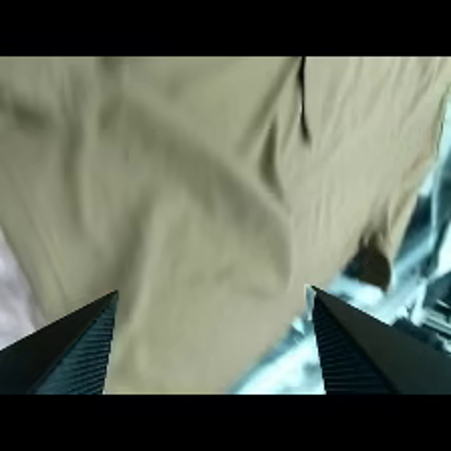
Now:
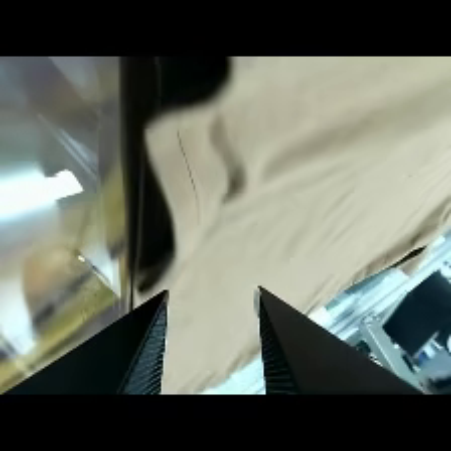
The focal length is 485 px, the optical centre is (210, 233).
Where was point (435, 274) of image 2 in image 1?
[399, 321]
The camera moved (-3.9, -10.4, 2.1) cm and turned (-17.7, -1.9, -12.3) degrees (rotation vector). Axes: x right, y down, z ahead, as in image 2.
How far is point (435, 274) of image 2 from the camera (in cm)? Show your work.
In image 1: (399, 321)
Lens distortion: small
Corrected for the turn = (399, 321) rotated by (17.7, 1.9, 12.3) degrees = (407, 211)
Disparity in y = 211 - 274 = -63 px
Pixels from centre = 211 - 233 = -22 px
Depth = (focal length * move down - pixels from centre * move ahead) / disparity = (485 * (-10.4) - (-22) * 2.1) / (-63) = (-5044 - (-46.2)) / (-63) = -4997.8 / (-63) = 79.3 cm
